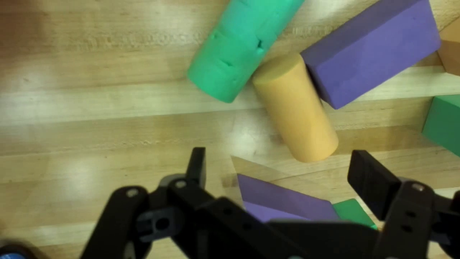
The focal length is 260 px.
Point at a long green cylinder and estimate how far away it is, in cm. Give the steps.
Location: (244, 46)
Edge pixels: (219, 21), (265, 54)
Apparent size = √((265 − 219)² + (54 − 21)²) = 57 px
Real size ≈ 3.5 cm
Distance = focal length × real size / apparent size = 260 × 3.5 / 57 = 16.0 cm
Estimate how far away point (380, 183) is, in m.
0.129
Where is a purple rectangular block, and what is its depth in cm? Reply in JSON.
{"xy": [373, 50], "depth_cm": 16.1}
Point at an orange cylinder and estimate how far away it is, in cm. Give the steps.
Location: (297, 111)
Edge pixels: (272, 59), (317, 161)
Apparent size = √((317 − 272)² + (161 − 59)²) = 111 px
Real size ≈ 8.0 cm
Distance = focal length × real size / apparent size = 260 × 8.0 / 111 = 18.7 cm
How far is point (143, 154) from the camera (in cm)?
22.3
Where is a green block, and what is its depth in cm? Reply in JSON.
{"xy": [353, 212], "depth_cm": 25.4}
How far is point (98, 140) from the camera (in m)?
0.213
